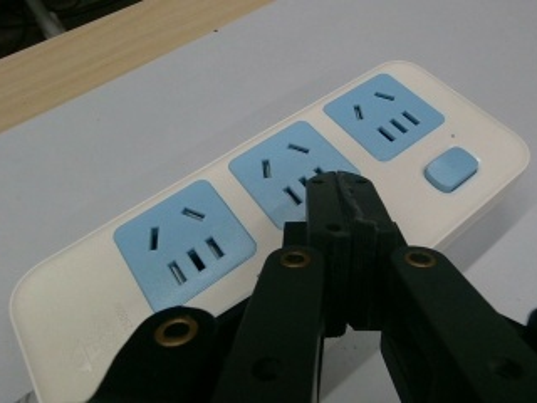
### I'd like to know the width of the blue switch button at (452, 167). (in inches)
0.5in

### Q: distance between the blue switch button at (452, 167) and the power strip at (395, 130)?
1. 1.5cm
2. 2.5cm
2

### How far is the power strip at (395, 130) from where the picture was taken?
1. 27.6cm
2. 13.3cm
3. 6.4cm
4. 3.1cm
2

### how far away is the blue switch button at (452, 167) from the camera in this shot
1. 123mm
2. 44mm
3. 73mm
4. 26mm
1

